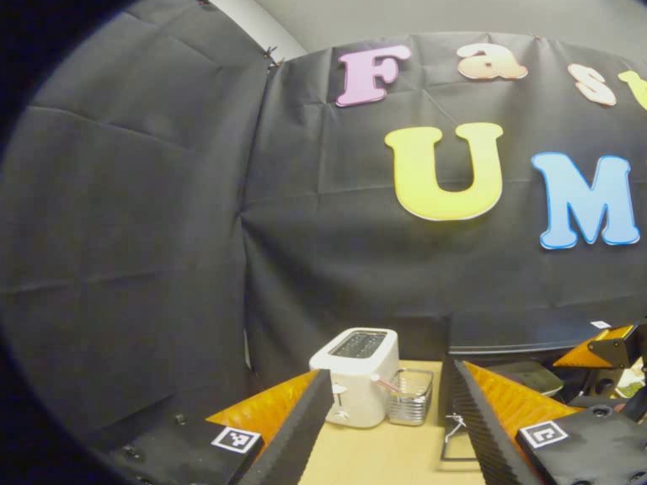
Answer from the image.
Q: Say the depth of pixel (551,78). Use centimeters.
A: 53.1 cm
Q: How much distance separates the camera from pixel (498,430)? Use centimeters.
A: 5.7 cm
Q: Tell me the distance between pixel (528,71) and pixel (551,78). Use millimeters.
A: 94 mm
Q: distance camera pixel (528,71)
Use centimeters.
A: 57.8 cm
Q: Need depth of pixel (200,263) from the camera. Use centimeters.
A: 73.6 cm
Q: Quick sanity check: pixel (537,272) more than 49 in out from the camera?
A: Nope
